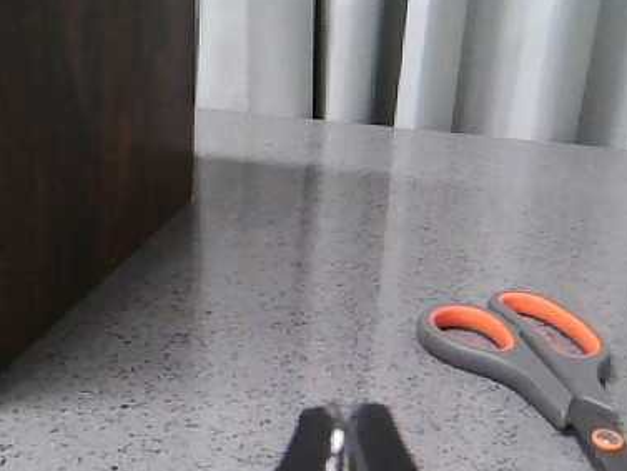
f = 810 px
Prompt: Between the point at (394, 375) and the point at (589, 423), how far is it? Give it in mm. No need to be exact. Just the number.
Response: 78

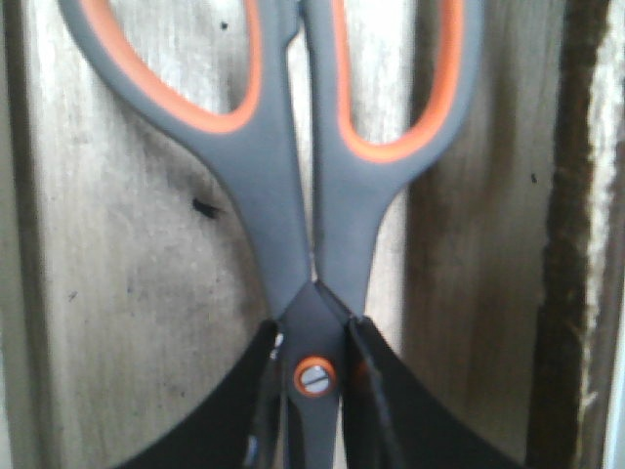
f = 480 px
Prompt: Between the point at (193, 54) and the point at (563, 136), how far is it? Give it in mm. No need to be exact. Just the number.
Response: 101

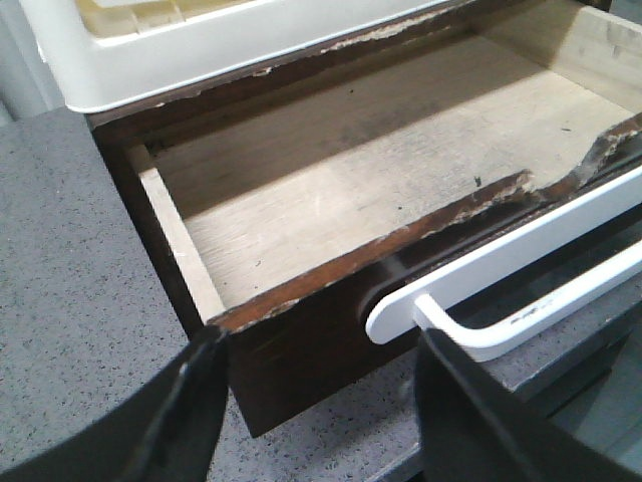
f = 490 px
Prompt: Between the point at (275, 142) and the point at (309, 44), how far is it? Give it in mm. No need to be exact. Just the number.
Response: 104

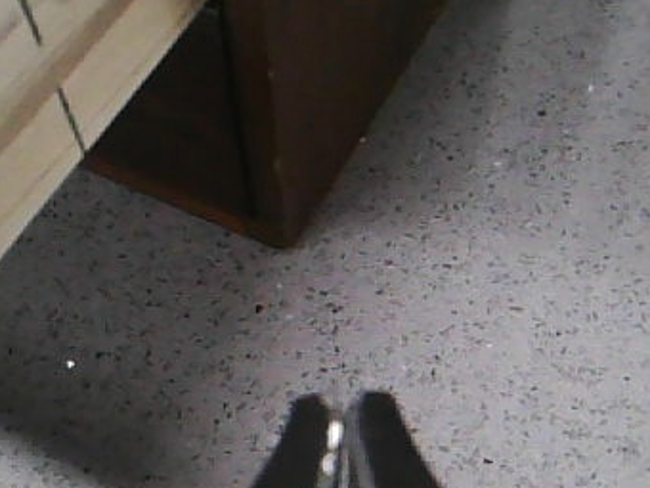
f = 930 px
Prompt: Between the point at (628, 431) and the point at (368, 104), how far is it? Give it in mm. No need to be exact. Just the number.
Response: 144

